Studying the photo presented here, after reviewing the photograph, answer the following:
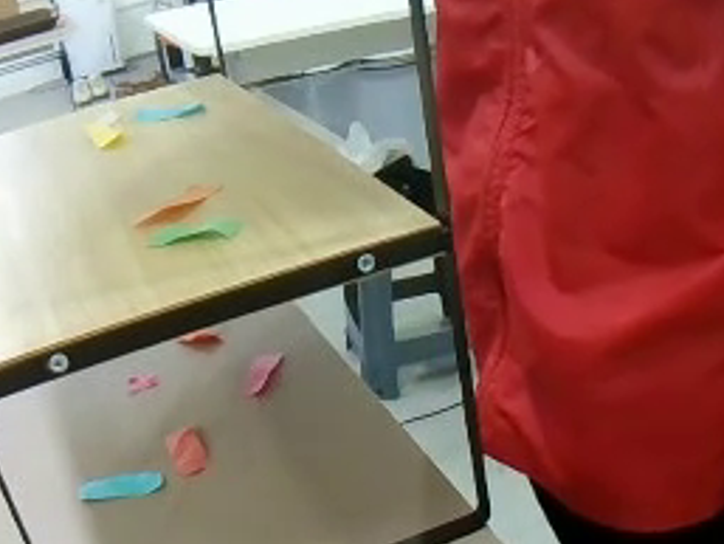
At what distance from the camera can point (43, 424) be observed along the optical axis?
2.151 feet

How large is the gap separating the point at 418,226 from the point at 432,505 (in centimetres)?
16.8

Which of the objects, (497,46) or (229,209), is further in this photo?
(497,46)

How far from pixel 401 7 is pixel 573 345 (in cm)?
144.8

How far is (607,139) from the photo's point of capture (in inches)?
21.14

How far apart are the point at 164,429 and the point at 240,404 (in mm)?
52

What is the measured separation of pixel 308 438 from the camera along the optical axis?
1.954 feet

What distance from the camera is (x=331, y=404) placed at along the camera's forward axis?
24.71 inches

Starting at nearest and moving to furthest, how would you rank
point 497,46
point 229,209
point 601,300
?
point 229,209 → point 601,300 → point 497,46

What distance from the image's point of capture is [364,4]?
6.528ft

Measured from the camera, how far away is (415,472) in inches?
21.50

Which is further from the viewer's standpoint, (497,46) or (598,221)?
(497,46)

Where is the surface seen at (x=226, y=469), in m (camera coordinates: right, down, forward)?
(-0.080, 0.112, 0.577)

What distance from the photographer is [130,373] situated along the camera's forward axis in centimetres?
70.4

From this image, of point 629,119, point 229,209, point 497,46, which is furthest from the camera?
point 497,46

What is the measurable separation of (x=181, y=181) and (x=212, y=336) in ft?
0.727

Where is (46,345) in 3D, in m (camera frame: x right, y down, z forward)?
(-0.122, 0.026, 0.379)

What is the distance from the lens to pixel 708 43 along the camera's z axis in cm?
48.3

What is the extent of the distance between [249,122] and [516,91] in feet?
0.539

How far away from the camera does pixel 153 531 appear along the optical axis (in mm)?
531

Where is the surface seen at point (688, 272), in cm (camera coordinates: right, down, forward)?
(17.7, -0.2, 53.1)

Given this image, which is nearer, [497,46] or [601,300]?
[601,300]

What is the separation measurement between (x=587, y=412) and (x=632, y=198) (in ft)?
0.454
